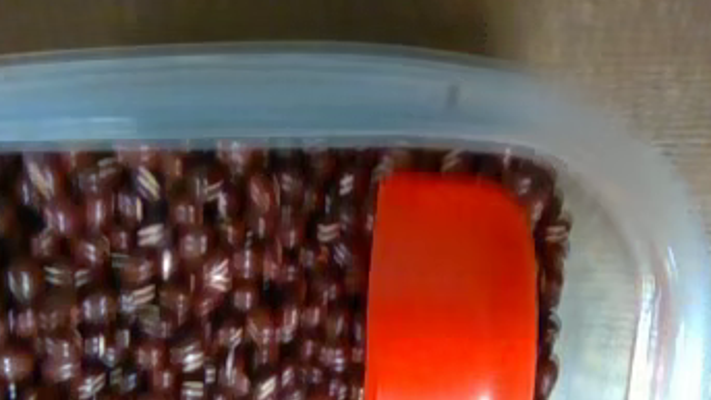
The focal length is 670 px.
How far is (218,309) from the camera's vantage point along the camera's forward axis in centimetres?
13.0

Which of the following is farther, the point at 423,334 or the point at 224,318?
the point at 224,318

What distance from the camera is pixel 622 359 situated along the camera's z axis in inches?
7.34

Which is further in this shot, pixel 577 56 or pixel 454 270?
pixel 577 56

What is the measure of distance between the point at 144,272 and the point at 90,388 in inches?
0.98

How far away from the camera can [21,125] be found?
0.102 metres

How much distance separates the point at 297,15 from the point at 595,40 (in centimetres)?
7.1

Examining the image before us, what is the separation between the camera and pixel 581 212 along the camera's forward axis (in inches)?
6.84

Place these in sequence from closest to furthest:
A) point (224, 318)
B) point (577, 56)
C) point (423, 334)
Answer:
point (423, 334) < point (224, 318) < point (577, 56)

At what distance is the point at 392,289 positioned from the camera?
10.8 centimetres

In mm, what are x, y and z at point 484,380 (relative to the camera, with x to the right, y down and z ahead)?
(21, 29, 106)

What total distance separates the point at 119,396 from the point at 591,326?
12.5cm

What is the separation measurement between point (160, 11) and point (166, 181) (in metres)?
0.061

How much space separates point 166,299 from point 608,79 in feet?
0.374

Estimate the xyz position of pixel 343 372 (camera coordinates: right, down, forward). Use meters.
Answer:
(-0.002, 0.035, 0.136)

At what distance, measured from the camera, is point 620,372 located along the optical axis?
0.188 m

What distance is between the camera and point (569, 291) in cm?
18.1

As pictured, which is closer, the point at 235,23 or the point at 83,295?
the point at 83,295

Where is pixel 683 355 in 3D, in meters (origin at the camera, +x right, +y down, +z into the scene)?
(0.052, 0.024, 0.101)

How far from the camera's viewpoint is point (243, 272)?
129 mm

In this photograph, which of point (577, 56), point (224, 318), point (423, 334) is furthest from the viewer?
point (577, 56)

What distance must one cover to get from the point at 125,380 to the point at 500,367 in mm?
71

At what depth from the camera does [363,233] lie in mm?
131
